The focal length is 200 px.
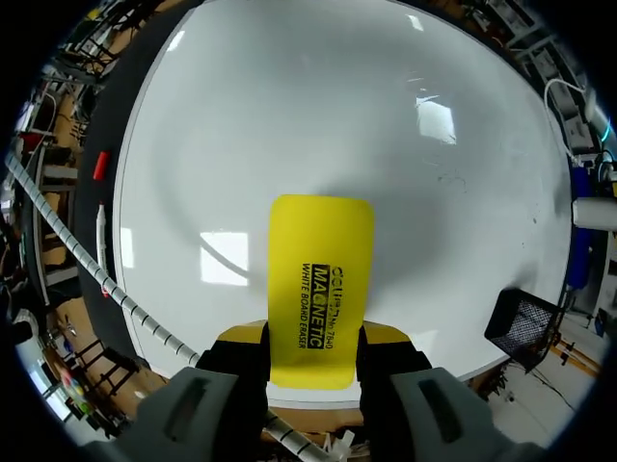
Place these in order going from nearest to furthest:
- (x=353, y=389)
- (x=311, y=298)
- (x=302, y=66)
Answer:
1. (x=311, y=298)
2. (x=302, y=66)
3. (x=353, y=389)

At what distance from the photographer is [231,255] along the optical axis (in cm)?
15.6

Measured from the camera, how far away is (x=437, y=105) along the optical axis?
0.487 ft

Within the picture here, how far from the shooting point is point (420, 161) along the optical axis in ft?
0.505

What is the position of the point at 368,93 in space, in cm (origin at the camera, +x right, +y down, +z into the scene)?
(5.0, -12.9, 14.7)

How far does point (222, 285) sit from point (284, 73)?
0.200m

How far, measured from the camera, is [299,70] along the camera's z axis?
142mm

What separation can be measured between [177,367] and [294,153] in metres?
0.272

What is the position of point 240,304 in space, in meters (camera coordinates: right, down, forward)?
(-0.063, 0.060, 0.161)

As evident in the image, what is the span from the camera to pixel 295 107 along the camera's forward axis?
0.146 m

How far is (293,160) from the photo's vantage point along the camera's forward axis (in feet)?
0.495

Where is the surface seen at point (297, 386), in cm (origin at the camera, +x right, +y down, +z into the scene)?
(-0.9, 7.9, 8.5)

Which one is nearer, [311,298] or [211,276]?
[311,298]

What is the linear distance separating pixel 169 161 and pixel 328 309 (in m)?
0.185

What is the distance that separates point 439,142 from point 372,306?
6.53 inches

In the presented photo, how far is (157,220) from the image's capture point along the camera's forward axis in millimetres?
151

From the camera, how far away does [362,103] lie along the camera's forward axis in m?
0.148

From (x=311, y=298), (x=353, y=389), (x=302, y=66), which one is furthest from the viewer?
(x=353, y=389)

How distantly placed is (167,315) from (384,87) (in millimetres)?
314

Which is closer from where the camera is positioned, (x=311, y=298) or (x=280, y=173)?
(x=311, y=298)

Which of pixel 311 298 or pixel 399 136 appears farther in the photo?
pixel 399 136

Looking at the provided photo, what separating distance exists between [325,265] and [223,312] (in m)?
0.127

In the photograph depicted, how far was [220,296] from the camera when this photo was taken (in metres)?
0.159
